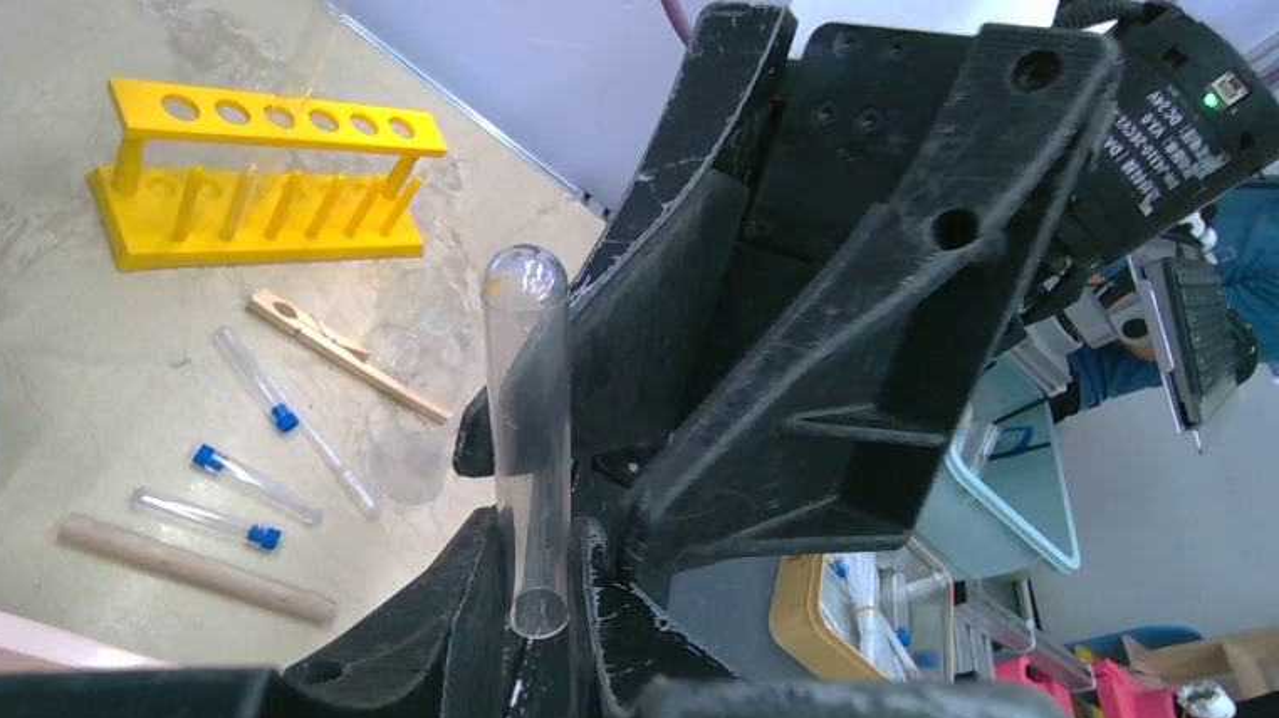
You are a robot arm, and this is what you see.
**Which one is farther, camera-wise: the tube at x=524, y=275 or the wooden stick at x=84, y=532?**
wooden stick

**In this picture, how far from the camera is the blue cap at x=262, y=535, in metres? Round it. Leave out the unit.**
0.44

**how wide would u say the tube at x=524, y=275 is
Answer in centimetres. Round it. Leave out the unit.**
1

